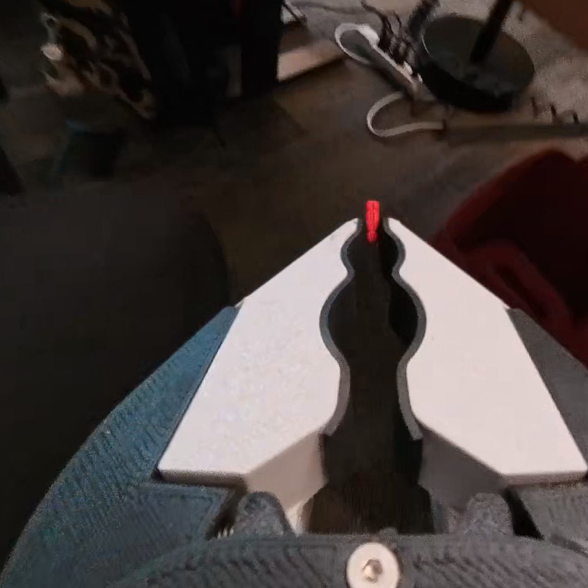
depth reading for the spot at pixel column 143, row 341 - 11.0 inches
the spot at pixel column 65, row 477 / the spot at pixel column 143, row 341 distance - 8.3 inches
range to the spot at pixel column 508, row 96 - 45.9 inches
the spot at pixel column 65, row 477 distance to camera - 2.9 inches
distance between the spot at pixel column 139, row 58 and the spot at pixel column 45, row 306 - 26.6 inches
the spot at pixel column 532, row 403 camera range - 2.7 inches
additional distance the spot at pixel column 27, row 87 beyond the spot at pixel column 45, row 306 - 31.6 inches
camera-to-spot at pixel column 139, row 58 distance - 31.5 inches
